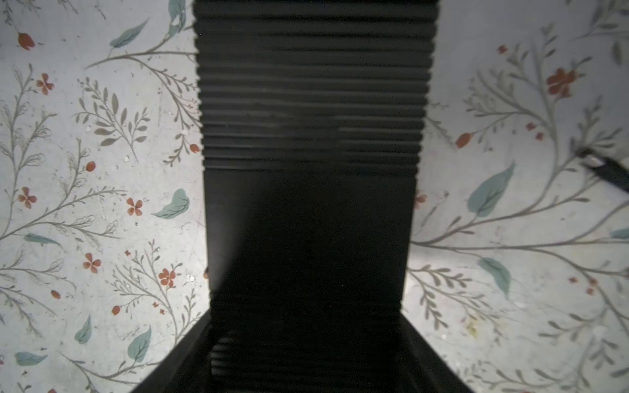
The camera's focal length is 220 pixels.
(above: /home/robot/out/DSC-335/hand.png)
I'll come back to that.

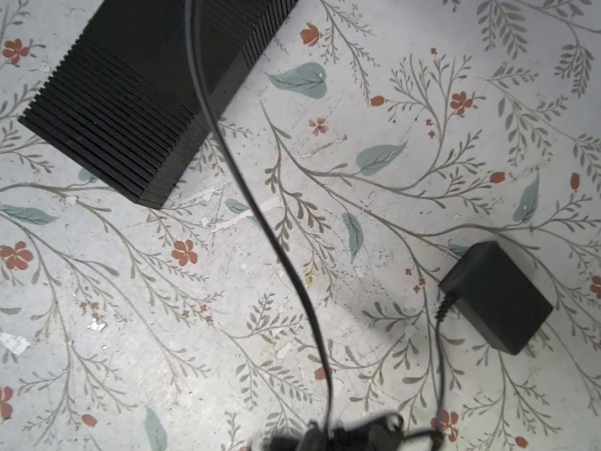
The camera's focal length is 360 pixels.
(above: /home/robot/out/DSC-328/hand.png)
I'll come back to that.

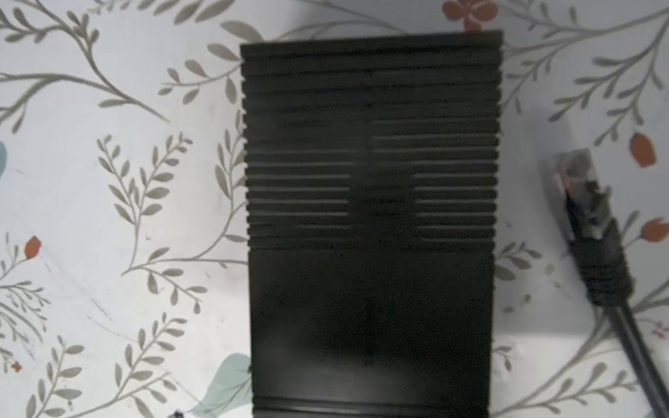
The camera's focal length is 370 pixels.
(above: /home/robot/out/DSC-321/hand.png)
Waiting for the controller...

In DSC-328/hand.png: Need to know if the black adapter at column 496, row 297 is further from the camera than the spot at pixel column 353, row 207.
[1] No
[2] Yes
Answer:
1
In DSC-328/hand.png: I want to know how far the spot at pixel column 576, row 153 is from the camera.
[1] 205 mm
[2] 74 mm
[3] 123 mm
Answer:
1
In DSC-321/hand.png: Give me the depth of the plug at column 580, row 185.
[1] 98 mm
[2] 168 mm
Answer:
1
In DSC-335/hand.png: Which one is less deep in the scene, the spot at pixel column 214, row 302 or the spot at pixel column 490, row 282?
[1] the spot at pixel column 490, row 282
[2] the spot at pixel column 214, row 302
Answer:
2
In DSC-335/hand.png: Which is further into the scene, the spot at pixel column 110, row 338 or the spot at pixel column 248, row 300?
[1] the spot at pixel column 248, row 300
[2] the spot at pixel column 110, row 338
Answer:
2
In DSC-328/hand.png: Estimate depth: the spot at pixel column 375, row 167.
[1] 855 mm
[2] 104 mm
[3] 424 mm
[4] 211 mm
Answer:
4
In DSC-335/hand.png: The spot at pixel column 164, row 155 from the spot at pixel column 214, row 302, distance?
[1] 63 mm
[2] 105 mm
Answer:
2
